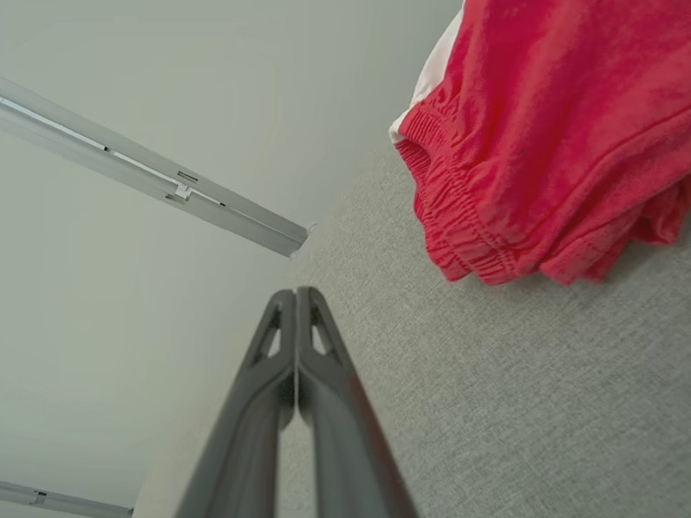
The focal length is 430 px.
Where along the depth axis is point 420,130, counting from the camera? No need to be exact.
9 inches
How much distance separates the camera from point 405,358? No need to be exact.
10 inches
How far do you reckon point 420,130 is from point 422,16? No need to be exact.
22 inches
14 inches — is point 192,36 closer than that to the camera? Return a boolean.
false
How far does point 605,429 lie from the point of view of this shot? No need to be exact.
6 inches
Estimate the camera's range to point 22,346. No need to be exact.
34 inches
